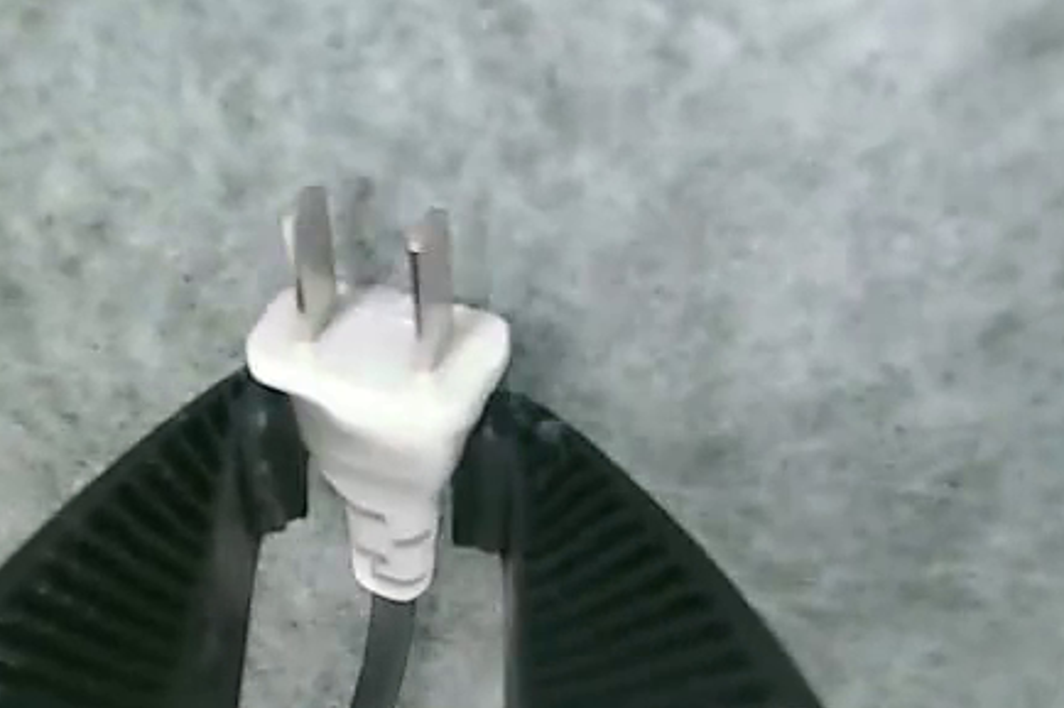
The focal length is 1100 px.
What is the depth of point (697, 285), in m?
0.106
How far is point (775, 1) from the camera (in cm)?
9.3
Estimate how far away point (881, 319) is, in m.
0.105
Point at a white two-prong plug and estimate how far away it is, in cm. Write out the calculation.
Position in the image: (391, 373)
Edge pixels: (249, 354), (474, 423)
Apparent span = √((474 − 249)² + (423 − 354)²) = 235 px
Real span ≈ 2.3 cm
Depth = focal length × real span ÷ apparent span = 1100 × 2.3 ÷ 235 = 10.8 cm
